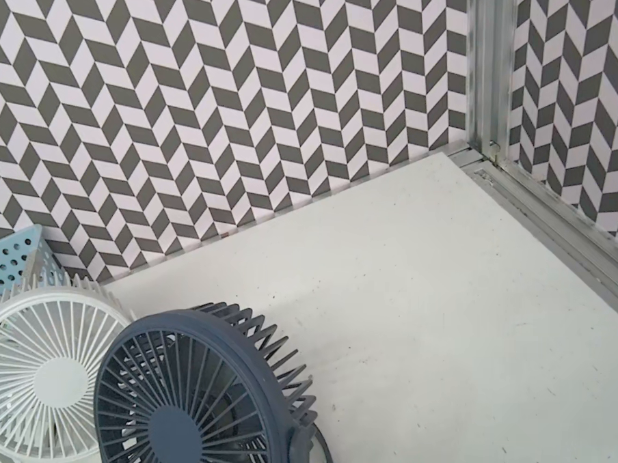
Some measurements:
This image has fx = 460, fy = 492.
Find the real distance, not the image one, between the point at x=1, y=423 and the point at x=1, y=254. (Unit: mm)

282mm

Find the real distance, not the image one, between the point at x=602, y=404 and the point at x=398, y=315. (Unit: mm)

143mm

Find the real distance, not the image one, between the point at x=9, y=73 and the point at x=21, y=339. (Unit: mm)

281mm

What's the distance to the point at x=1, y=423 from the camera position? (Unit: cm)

27.6cm

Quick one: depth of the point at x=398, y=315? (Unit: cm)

40.8cm

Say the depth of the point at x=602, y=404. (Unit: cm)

32.2cm

